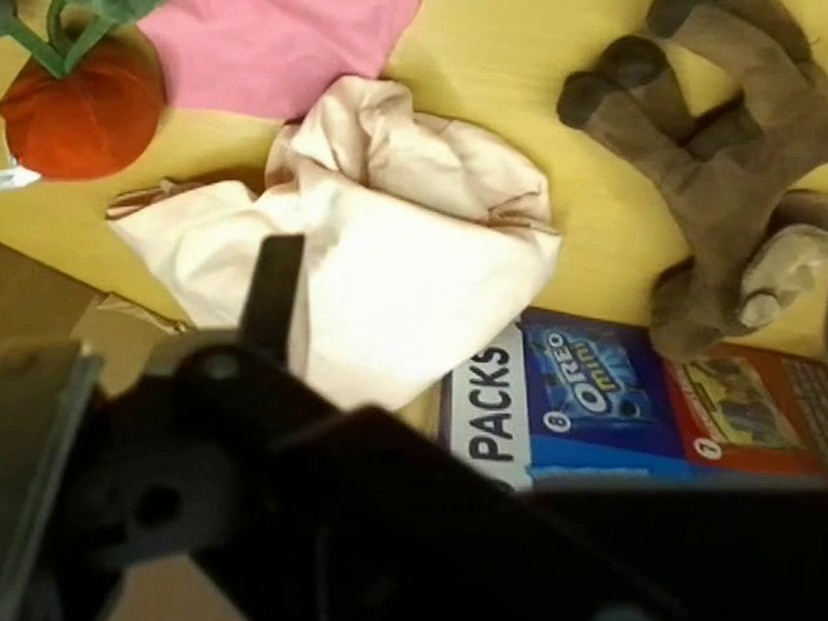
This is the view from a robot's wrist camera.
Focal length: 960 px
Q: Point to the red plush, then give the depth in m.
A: <85, 110>, 0.481m
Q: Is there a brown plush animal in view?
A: Yep.
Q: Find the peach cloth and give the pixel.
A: <406, 260>
